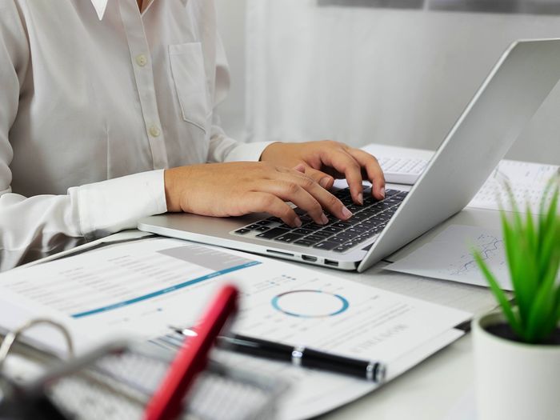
Please report the distance between the lens and the black pen located at (300, 357).
A: 1518 millimetres
B: 718 millimetres
Answer:
B
Tell me the distance from the camera to pixel (104, 267).
A: 401 millimetres
B: 878 millimetres
Answer:
B
Quick one: depth of the laptop keyboard?
A: 1502 millimetres
B: 995 millimetres
C: 2266 millimetres
Answer:
B
How far away from the viewer does pixel (24, 280) sit?
A: 418 millimetres
B: 843 millimetres
Answer:
B
Please report the distance between the lens and pixel (173, 190).
A: 4863 millimetres
B: 1045 millimetres
C: 2254 millimetres
Answer:
B
Looking at this photo, what's the depth of pixel (35, 28)?
A: 654 millimetres
B: 1109 millimetres
Answer:
B
